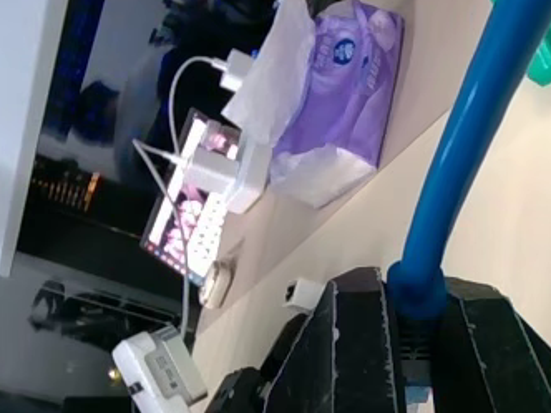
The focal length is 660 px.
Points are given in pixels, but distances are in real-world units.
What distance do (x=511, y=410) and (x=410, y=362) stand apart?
0.028m

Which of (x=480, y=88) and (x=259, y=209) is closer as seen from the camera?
(x=480, y=88)

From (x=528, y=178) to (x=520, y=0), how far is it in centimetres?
19.7

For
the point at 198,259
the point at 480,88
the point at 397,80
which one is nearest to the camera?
the point at 480,88

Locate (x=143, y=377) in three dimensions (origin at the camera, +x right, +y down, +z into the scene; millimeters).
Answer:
(-60, 79, 308)

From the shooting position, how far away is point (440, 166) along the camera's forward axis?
0.252 feet

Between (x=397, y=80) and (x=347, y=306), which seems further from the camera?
(x=397, y=80)

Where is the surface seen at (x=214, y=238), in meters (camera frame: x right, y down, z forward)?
(-0.082, 0.044, 0.933)

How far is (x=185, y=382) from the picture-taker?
1.039 ft

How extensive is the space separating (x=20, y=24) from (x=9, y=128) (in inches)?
7.41

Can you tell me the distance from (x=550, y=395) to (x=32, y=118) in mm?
1031

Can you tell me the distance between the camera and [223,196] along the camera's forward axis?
0.674 metres

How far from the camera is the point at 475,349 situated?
7.6 centimetres

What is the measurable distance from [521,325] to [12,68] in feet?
3.176

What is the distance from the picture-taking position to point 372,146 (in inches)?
15.89

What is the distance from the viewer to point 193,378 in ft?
1.052

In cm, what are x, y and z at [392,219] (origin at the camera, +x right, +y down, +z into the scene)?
(6.3, 0.7, 35.4)

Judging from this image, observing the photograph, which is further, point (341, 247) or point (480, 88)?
point (341, 247)

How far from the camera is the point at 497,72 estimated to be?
0.071m

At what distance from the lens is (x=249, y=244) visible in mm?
636

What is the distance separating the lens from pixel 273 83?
0.432 meters

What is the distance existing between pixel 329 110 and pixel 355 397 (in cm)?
36.2

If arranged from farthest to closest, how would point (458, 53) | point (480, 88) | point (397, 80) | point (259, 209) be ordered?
point (259, 209) > point (397, 80) > point (458, 53) > point (480, 88)
